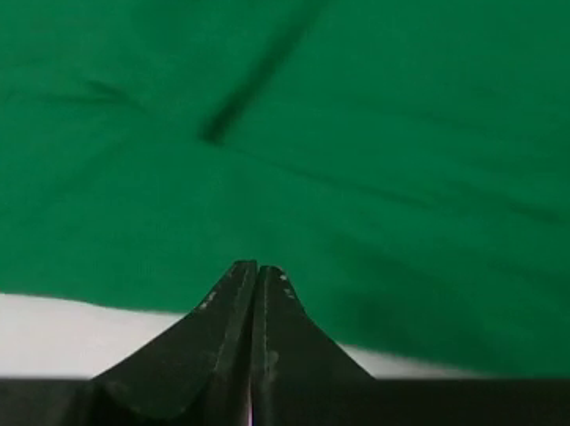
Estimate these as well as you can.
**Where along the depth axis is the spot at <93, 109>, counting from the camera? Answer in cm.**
Approximately 25.0 cm

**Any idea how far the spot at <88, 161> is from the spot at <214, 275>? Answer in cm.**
Approximately 7.7 cm

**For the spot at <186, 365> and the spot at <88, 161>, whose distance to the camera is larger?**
The spot at <88, 161>

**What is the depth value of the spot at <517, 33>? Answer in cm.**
Approximately 16.5 cm

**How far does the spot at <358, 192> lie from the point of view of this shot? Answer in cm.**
Approximately 19.2 cm

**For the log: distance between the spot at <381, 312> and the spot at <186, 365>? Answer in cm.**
Approximately 11.8 cm

